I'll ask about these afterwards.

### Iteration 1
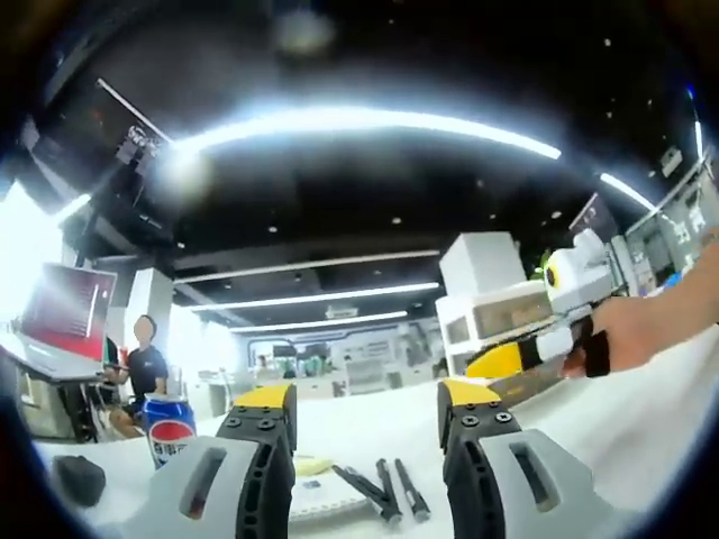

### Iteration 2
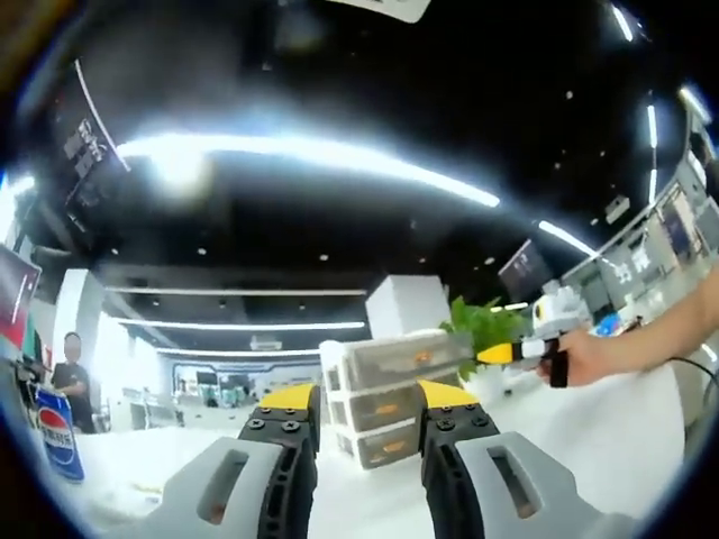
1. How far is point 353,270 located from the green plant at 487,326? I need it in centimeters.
310 cm
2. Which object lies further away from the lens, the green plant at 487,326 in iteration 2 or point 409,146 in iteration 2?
I think point 409,146 in iteration 2.
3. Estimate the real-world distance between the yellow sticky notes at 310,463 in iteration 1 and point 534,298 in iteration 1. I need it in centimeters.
It's about 48 cm.
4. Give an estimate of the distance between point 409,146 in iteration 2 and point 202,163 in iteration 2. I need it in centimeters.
Estimated: 209 cm.
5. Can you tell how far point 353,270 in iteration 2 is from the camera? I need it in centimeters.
369 cm.
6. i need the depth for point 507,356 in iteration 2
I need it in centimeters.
Looks like 27 cm.
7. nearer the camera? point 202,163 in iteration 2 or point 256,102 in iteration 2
Point 256,102 in iteration 2 is the nearer one.
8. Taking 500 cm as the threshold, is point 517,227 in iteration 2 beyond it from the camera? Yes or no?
no
